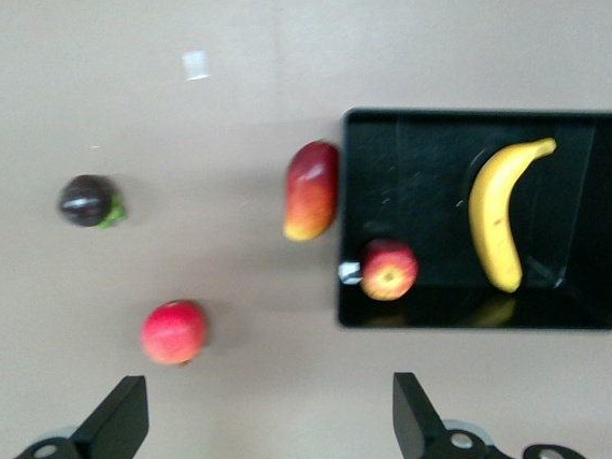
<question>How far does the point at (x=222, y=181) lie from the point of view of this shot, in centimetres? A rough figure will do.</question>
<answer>52 centimetres</answer>
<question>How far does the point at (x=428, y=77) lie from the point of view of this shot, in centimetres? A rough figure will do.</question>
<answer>48 centimetres</answer>
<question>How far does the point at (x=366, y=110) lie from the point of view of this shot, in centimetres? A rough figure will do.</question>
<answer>46 centimetres</answer>
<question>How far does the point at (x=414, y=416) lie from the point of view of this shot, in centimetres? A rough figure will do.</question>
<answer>12 centimetres</answer>
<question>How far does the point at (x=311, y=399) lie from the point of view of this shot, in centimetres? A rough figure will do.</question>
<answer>62 centimetres</answer>
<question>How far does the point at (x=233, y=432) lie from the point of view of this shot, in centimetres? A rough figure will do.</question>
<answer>64 centimetres</answer>
